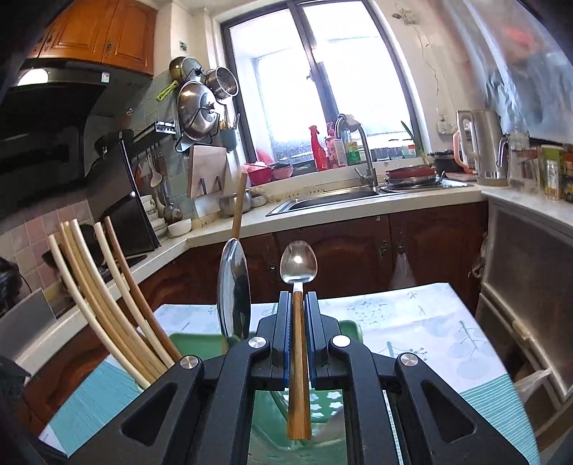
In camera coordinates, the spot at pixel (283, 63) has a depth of 138.4 cm.
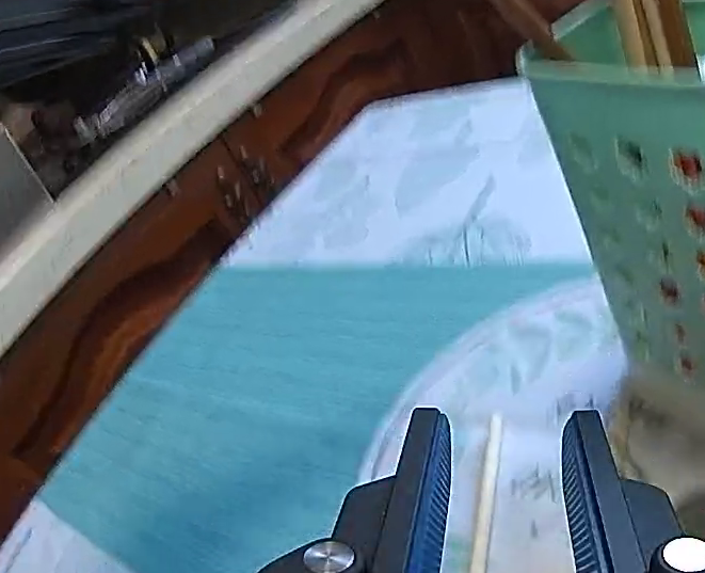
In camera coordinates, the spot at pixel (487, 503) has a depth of 22.1 cm.
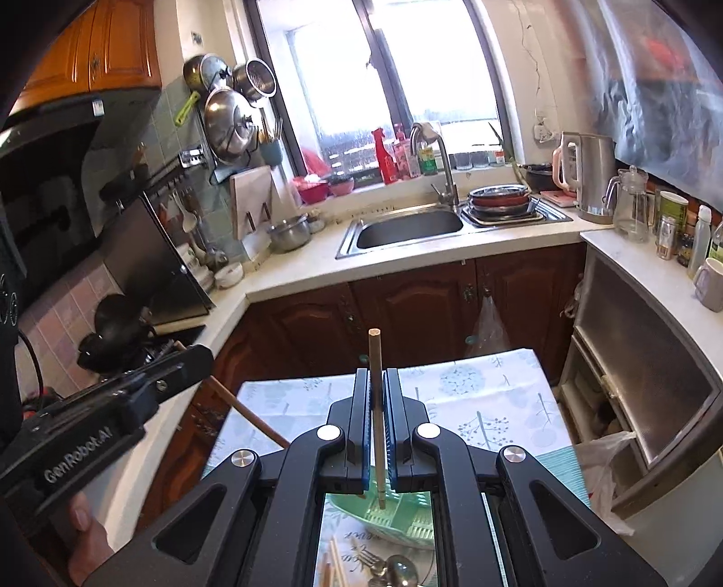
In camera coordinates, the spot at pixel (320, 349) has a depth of 111.0 cm.
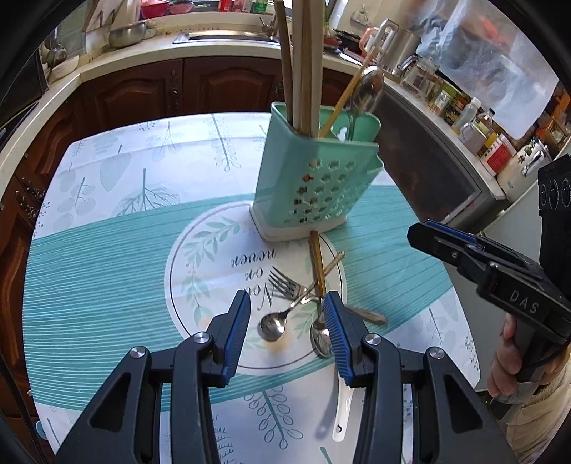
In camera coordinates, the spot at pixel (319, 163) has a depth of 16.4 cm.
